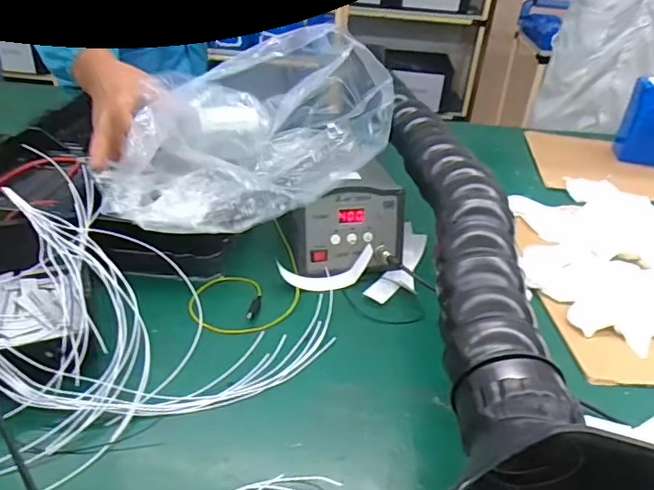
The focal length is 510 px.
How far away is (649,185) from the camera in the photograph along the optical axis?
866 millimetres

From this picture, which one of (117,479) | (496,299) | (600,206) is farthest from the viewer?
(600,206)

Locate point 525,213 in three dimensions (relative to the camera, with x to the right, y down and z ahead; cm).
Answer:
(28.3, -4.5, 72.8)

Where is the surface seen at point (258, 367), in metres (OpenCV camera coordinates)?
(-0.062, 0.110, 0.462)

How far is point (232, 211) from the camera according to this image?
51.9cm

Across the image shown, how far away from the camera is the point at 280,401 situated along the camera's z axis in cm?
43.4

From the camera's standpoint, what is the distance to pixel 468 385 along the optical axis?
0.360 m

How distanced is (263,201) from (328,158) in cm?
14.6

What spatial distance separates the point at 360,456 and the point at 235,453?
0.097 metres

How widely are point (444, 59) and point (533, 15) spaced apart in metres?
0.638

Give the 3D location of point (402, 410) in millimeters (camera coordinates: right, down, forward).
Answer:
(65, 142, 440)

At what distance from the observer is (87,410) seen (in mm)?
406

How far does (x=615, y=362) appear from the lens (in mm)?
498

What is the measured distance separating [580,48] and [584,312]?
0.744 meters

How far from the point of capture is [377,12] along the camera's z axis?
235.4 centimetres

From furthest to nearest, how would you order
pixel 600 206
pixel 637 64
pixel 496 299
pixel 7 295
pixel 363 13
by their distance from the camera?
pixel 363 13 → pixel 637 64 → pixel 600 206 → pixel 7 295 → pixel 496 299

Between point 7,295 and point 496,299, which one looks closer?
point 496,299

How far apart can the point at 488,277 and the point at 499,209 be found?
8.7 centimetres

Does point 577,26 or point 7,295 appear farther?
point 577,26

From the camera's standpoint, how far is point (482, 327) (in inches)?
15.37

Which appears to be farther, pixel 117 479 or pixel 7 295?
pixel 7 295

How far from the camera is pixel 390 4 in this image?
2.361m

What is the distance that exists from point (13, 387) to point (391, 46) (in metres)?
2.544
